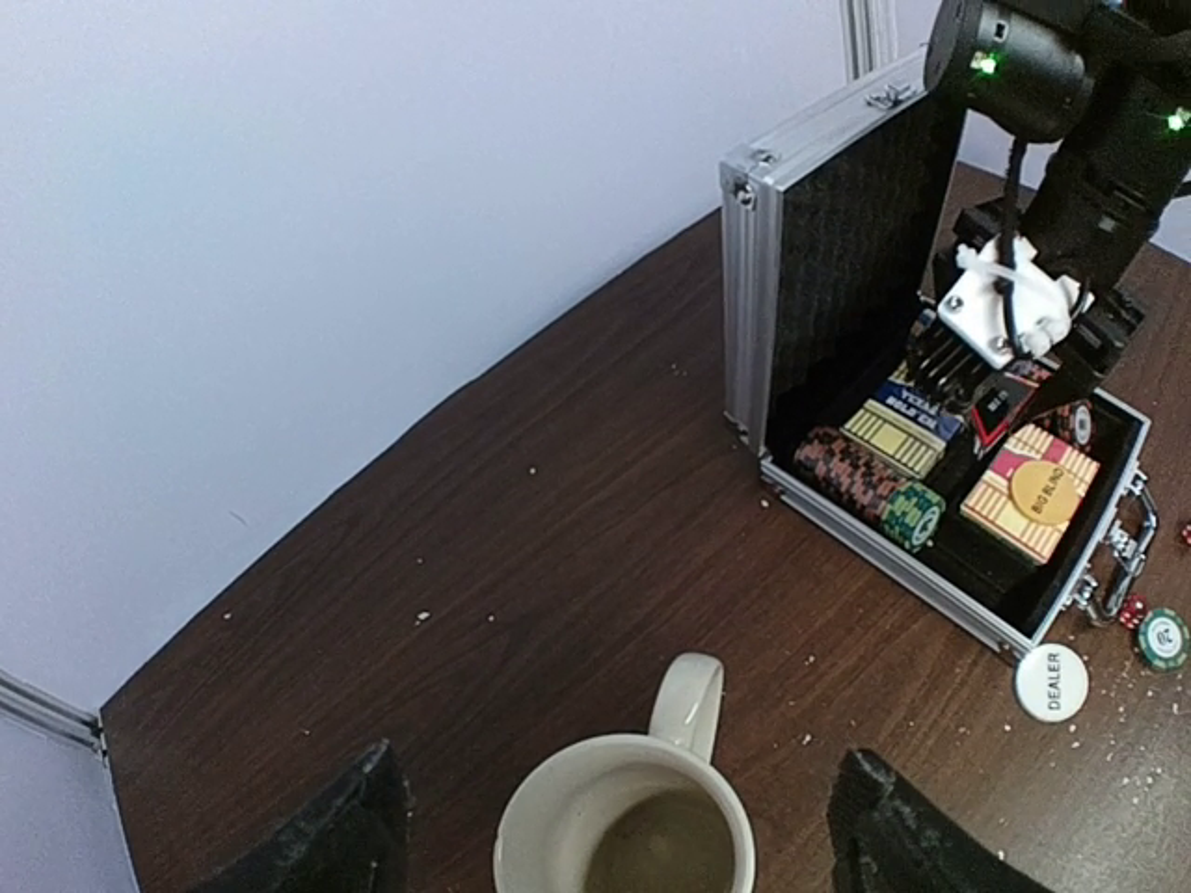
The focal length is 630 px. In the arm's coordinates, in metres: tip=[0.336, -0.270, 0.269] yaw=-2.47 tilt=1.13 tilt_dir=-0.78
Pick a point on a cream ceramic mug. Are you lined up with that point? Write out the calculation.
Cream ceramic mug: pixel (572, 799)
Spot straight below the gripper: (739, 863)
Gap right in the picture ≈ -0.059 m
Gap up in the picture ≈ 0.025 m
Picture right, in the arm's axes = (cos(yaw), sin(yaw)) = (cos(-2.47), sin(-2.47)) = (-0.783, -0.622)
Picture up, in the arm's axes = (-sin(yaw), cos(yaw)) = (0.622, -0.783)
Move = gap right × picture right + gap up × picture up = -0.059 × (-0.783, -0.622) + 0.025 × (0.622, -0.783) = (0.062, 0.017) m
New position = tip + move = (0.336, -0.270) + (0.062, 0.017) = (0.398, -0.253) m
Distance to move = √(0.062² + 0.017²) = 0.064 m
Lined up (within 0.02 m)? 0.064 ≥ 0.02, so no
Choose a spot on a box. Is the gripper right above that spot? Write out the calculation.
Box: pixel (832, 199)
Spot straight below the gripper: (739, 863)
Gap right in the picture ≈ 0.092 m
Gap up in the picture ≈ 0.243 m
Picture right, in the arm's axes = (cos(yaw), sin(yaw)) = (cos(-2.47), sin(-2.47)) = (-0.783, -0.622)
Picture up, in the arm's axes = (-sin(yaw), cos(yaw)) = (0.622, -0.783)
Move = gap right × picture right + gap up × picture up = 0.092 × (-0.783, -0.622) + 0.243 × (0.622, -0.783) = (0.079, -0.247) m
New position = tip + move = (0.336, -0.270) + (0.079, -0.247) = (0.415, -0.517) m
Distance to move = √(0.079² + (-0.247)²) = 0.259 m
Lined up (within 0.02 m)? 0.259 ≥ 0.02, so no
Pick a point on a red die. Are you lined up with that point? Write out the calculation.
Red die: pixel (1136, 609)
Spot straight below the gripper: (739, 863)
Gap right in the picture ≈ 0.268 m
Gap up in the picture ≈ 0.099 m
Picture right, in the arm's axes = (cos(yaw), sin(yaw)) = (cos(-2.47), sin(-2.47)) = (-0.783, -0.622)
Picture up, in the arm's axes = (-sin(yaw), cos(yaw)) = (0.622, -0.783)
Move = gap right × picture right + gap up × picture up = 0.268 × (-0.783, -0.622) + 0.099 × (0.622, -0.783) = (-0.148, -0.244) m
New position = tip + move = (0.336, -0.270) + (-0.148, -0.244) = (0.188, -0.514) m
Distance to move = √((-0.148)² + (-0.244)²) = 0.285 m
Lined up (within 0.02 m)? 0.285 ≥ 0.02, so no
